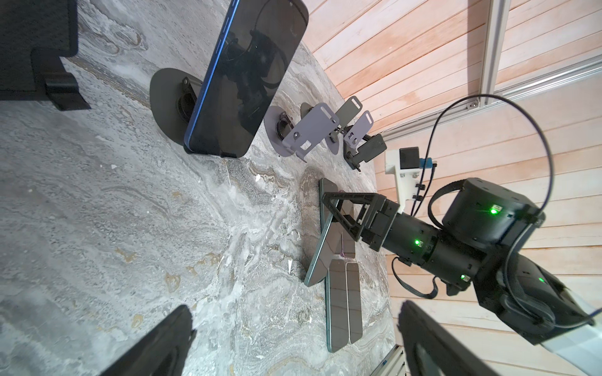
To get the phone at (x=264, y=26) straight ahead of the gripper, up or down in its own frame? up
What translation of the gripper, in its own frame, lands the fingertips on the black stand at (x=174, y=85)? 4.9 inches left, then 3.2 inches up, then 6.9 inches forward
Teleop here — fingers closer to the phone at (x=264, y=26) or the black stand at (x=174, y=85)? the phone
